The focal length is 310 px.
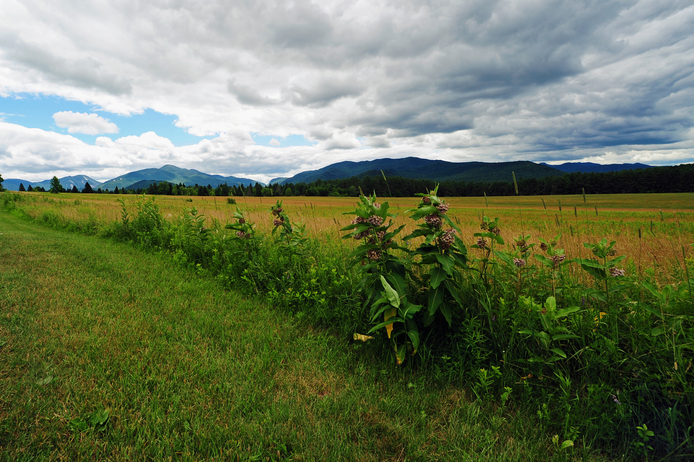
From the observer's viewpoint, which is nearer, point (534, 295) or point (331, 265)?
point (534, 295)

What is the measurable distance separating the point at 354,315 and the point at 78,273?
4.97 metres

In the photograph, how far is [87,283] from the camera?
4.57 m

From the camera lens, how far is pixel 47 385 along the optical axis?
2326 mm

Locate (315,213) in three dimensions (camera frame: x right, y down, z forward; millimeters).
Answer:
(-1547, -774, 13022)

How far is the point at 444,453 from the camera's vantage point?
2.36 m

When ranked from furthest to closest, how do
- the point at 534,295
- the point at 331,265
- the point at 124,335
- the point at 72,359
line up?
the point at 331,265, the point at 534,295, the point at 124,335, the point at 72,359

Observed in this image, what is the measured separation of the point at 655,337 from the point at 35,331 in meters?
5.90

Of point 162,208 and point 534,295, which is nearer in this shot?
point 534,295

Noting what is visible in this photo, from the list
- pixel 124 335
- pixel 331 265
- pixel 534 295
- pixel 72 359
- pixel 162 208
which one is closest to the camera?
pixel 72 359

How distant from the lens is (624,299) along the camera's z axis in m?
3.47

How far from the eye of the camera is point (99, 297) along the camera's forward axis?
13.4 feet

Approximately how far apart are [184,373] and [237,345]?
655 millimetres

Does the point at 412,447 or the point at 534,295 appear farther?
the point at 534,295

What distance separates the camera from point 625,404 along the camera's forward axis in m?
2.78

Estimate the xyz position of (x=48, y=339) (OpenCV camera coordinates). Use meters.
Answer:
(-3.16, 1.14, 2.91)

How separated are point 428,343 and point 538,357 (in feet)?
3.07

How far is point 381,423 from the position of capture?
2.57m

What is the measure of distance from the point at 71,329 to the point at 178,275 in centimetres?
224

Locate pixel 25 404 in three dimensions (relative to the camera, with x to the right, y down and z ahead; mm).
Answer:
(-2408, 1292, 2081)

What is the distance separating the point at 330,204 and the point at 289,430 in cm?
2133

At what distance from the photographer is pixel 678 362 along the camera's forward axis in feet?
9.05

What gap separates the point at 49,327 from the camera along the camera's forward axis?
10.3 feet
